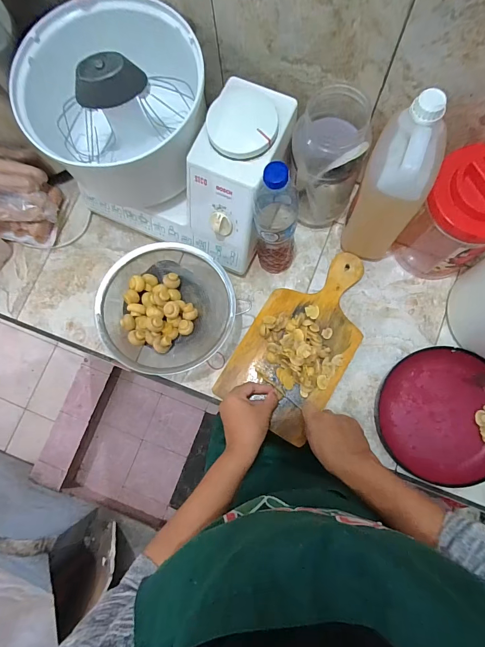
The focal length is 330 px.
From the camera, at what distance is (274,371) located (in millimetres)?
574

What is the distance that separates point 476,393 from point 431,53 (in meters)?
0.50

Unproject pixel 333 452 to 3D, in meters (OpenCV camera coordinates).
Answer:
(0.128, 0.182, 0.445)

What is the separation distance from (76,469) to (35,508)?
211 mm

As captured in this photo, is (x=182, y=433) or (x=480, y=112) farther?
(x=182, y=433)

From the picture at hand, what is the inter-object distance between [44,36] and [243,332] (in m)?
0.52

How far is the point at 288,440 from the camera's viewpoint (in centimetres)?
55.2

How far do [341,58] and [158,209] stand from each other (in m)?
0.34

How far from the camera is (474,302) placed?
60.9cm

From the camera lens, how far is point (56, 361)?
151.7 cm

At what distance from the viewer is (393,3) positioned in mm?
393

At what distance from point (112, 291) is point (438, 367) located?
0.61 metres

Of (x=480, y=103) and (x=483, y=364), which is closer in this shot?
(x=480, y=103)

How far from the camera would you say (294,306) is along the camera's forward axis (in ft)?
1.98

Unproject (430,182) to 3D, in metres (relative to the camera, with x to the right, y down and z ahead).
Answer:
(0.252, -0.186, 0.450)

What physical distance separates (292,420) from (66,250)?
54.7 cm

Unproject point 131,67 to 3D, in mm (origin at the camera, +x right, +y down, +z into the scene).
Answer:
(-149, -345, 485)

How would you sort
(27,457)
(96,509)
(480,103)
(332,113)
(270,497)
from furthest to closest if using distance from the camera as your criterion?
(27,457), (96,509), (332,113), (480,103), (270,497)

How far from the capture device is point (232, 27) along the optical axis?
19.63 inches

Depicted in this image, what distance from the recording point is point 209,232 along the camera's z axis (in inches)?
22.60

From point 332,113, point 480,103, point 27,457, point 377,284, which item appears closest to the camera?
point 480,103

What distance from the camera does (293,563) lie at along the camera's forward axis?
193mm
